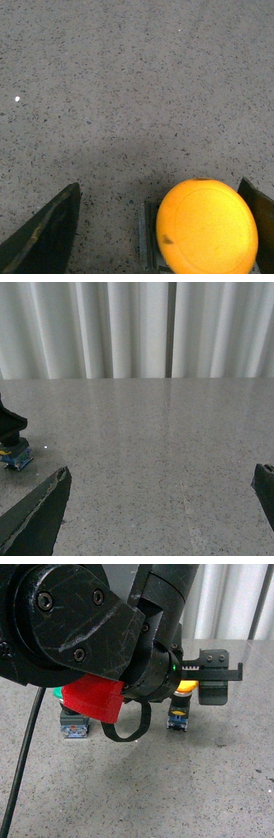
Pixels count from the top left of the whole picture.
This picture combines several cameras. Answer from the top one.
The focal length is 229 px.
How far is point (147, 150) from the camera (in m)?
0.168
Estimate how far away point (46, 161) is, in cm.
15.2
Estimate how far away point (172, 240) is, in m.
0.075
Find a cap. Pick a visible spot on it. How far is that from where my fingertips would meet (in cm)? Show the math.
Where the fingertips would meet: at (154, 188), depth ≈ 10.2 cm
Cap: at (206, 226), depth ≈ 7.7 cm
Ahead = object depth - fingertip depth = 7.7 - 10.2 = -2.5 cm
Right of the fingertips ≈ 1.6 cm
Down from the fingertips ≈ 0.8 cm
Total distance = sqrt(ahead^2 + right^2 + down^2) = sqrt((-2.5)^2 + 1.6^2 + 0.8^2) = 3.1 cm
